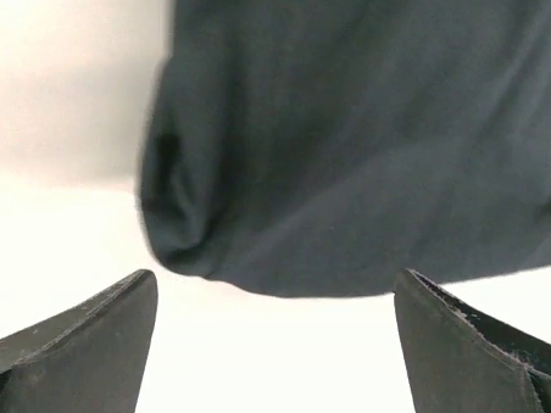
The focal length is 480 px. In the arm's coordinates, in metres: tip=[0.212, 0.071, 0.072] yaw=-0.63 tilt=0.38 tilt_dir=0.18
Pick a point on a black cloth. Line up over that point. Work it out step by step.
Black cloth: pixel (437, 98)
Where the gripper would land: (244, 204)
Error right in the picture: about 0.079 m
Error up in the picture: about 0.034 m
Picture right, in the arm's axes = (cos(yaw), sin(yaw)) = (cos(-0.63), sin(-0.63)) = (0.808, -0.589)
Picture up, in the arm's axes = (-sin(yaw), cos(yaw)) = (0.589, 0.808)
Move = error right * picture right + error up * picture up = 0.079 * (0.808, -0.589) + 0.034 * (0.589, 0.808) = (0.084, -0.019) m
Target = tip + move = (0.212, 0.071) + (0.084, -0.019) = (0.296, 0.052) m
Length of the move = sqrt(0.084^2 + (-0.019)^2) = 0.086 m
Already lined up (within 0.02 m)? 0.086 >= 0.02, so no
